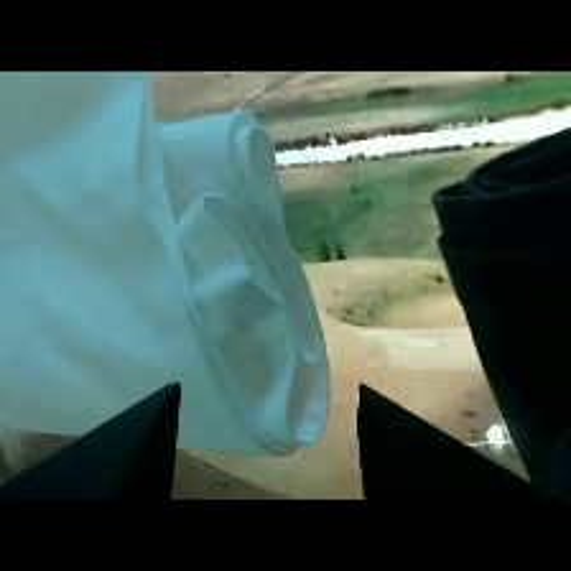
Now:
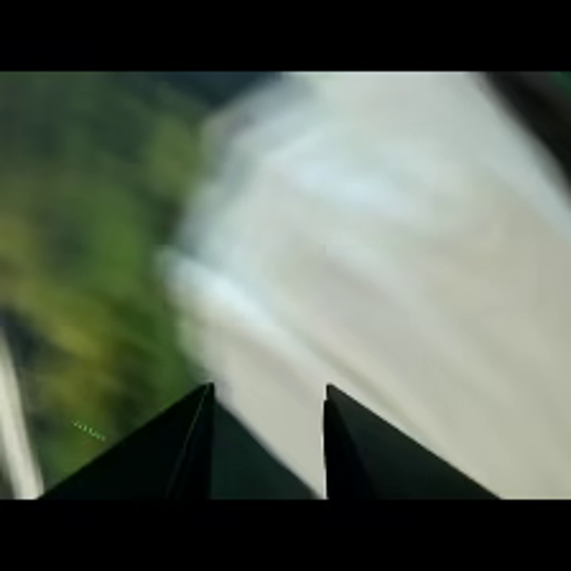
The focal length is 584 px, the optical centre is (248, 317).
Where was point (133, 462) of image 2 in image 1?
on the gripper
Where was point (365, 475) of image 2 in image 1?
on the gripper
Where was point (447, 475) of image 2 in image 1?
on the gripper
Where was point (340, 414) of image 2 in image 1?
on the gripper
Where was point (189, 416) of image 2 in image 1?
on the gripper
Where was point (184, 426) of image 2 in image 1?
on the gripper
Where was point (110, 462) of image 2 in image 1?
on the gripper
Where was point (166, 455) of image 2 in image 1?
on the gripper
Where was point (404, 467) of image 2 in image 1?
on the gripper
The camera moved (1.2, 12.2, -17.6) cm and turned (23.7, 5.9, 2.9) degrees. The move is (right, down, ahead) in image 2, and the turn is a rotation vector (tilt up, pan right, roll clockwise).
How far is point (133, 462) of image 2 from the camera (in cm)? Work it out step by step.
Same point in image 1: it moves with the camera, so can't triangulate
Estimated depth ≈ 11.0 cm
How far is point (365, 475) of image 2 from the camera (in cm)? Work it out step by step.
Same point in image 1: it moves with the camera, so can't triangulate
Estimated depth ≈ 12.9 cm
